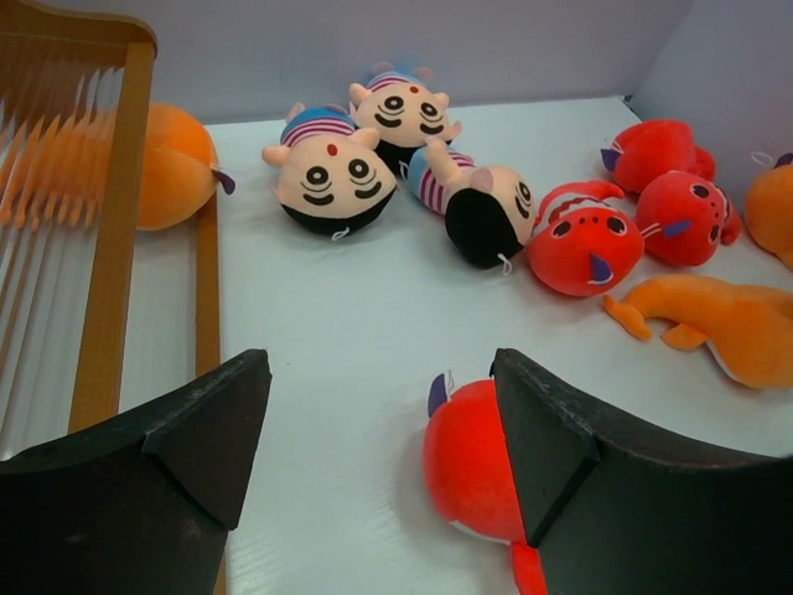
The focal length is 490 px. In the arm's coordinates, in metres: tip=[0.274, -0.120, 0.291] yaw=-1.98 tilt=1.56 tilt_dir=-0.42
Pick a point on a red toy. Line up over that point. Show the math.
Red toy: at (466, 461)
Going straight down, the gripper lands at: (323, 553)
Offset right in the picture ≈ 0.090 m
Offset up in the picture ≈ 0.043 m
Picture right, in the arm's axes = (cos(yaw), sin(yaw)) = (cos(-1.98), sin(-1.98)) = (-0.398, -0.917)
Picture up, in the arm's axes = (-sin(yaw), cos(yaw)) = (0.917, -0.398)
Move = offset right × picture right + offset up × picture up = 0.090 × (-0.398, -0.917) + 0.043 × (0.917, -0.398) = (0.004, -0.100) m
New position = tip + move = (0.274, -0.120) + (0.004, -0.100) = (0.278, -0.220) m
Length of the move = √(0.004² + (-0.100)²) = 0.100 m
Lined up before the move (within 0.02 m)? 0.100 ≥ 0.02, so no
